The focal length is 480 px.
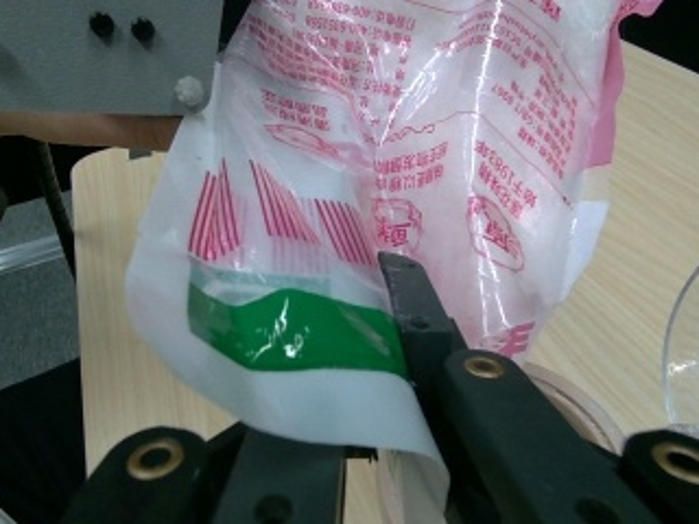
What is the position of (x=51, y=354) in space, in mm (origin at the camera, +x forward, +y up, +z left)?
(1050, -212, 681)

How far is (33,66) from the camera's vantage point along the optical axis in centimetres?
7.8

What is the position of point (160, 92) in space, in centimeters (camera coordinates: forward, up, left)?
(8.9, 3.2, 3.6)

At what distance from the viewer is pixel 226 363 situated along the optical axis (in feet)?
0.216

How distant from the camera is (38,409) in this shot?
354 mm

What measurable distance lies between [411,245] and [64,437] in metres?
0.339

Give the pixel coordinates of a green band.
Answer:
(289, 330)

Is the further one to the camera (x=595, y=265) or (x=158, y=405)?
(x=595, y=265)

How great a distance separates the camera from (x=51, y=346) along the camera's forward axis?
1.065 metres

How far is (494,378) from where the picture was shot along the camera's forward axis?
0.073 metres

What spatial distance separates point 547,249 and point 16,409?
40.0 centimetres

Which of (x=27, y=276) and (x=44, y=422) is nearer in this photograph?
(x=44, y=422)

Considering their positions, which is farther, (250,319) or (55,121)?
(55,121)

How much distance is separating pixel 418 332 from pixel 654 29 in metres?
1.589

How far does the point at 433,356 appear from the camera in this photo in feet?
0.269

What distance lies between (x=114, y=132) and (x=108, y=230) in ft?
0.765

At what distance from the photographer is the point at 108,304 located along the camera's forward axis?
12.47 inches

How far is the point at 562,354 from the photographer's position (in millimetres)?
277
